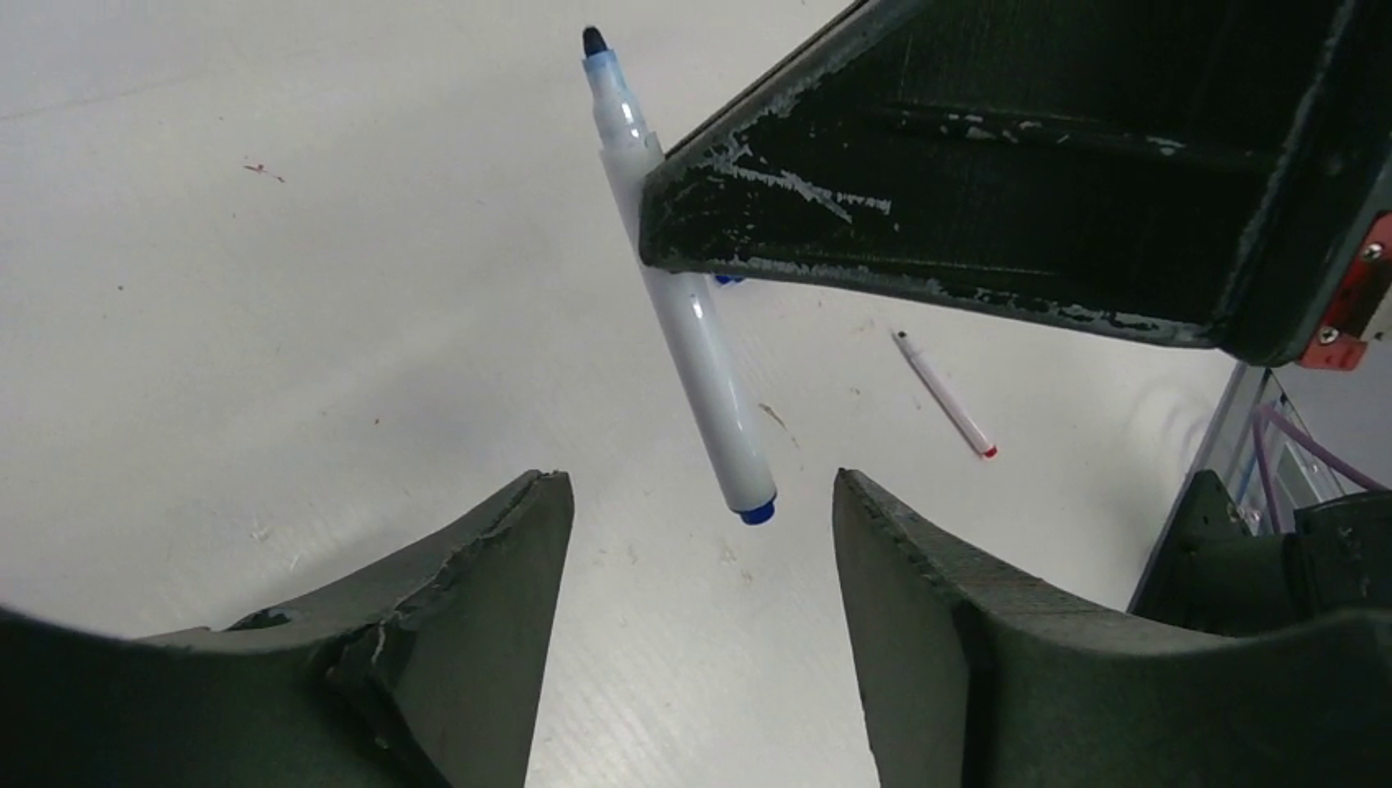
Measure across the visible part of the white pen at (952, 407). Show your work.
True size ~ 8.8 cm
Edge pixels: (894, 332), (991, 456)
Apparent size = sqrt((991 - 894)**2 + (456 - 332)**2) = 157 px
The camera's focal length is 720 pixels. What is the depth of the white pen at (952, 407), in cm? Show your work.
Depth = focal length * true size / apparent size = 720 * 8.8 / 157 = 40.4 cm
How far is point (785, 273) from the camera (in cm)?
10.2
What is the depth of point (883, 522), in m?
0.110
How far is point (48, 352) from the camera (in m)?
0.192
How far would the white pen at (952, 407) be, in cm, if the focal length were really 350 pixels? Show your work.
Depth = focal length * true size / apparent size = 350 * 8.8 / 157 = 19.6 cm
